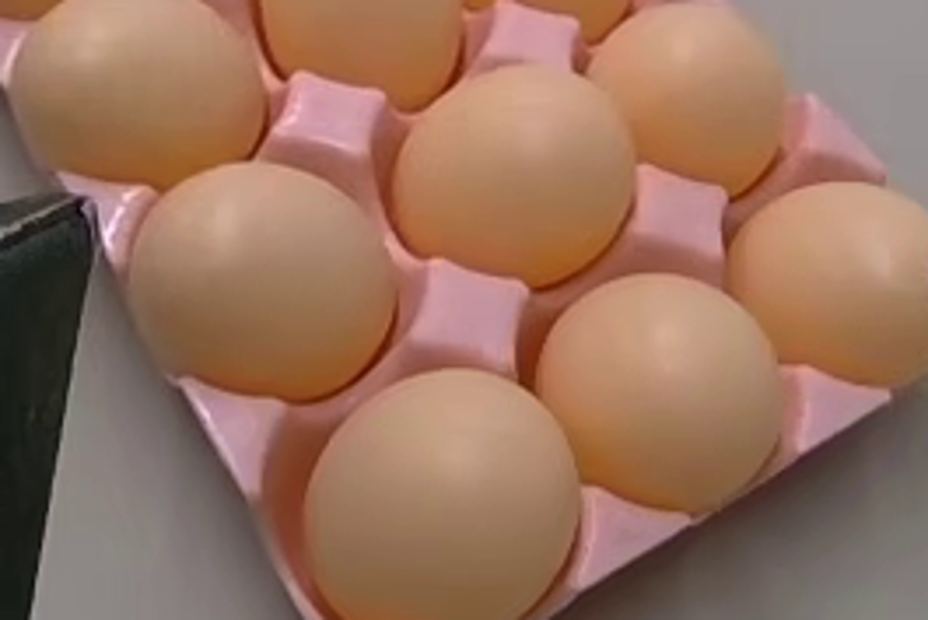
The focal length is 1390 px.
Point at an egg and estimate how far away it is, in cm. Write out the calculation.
Location: (446, 492)
Edge pixels: (337, 617), (542, 411)
Size in the image = √((542 - 337)² + (617 - 411)²) = 291 px
True size ≈ 4.3 cm
Depth = focal length × true size / size in the image = 1390 × 4.3 / 291 = 20.5 cm
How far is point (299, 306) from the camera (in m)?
0.219
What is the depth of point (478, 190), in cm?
23.7
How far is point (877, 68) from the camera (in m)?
0.327
